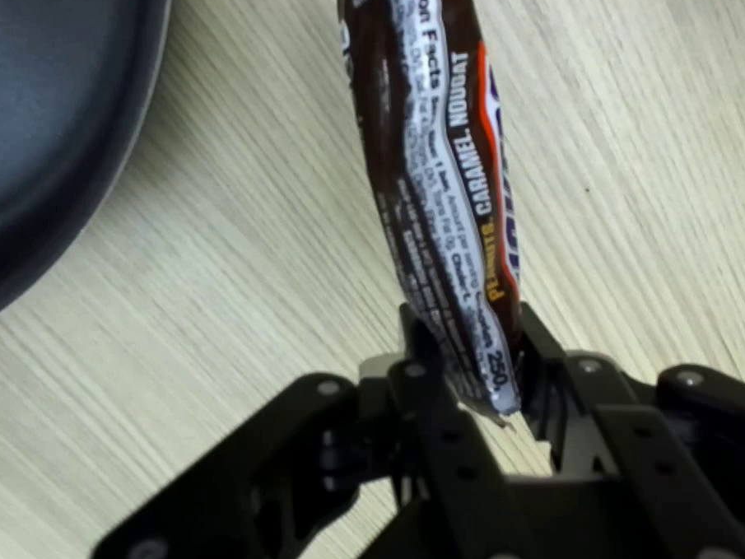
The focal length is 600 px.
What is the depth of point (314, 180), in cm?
22.8
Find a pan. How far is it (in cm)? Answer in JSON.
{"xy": [32, 272], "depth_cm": 17.4}
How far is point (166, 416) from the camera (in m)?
0.263
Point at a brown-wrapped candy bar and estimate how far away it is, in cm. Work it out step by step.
Pixel: (444, 153)
Opposite edges: (378, 213), (510, 185)
Apparent size = sqrt((510 - 378)^2 + (213 - 185)^2) = 135 px
Real size: about 3.1 cm
Distance = focal length * real size / apparent size = 600 * 3.1 / 135 = 13.8 cm
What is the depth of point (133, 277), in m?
0.239
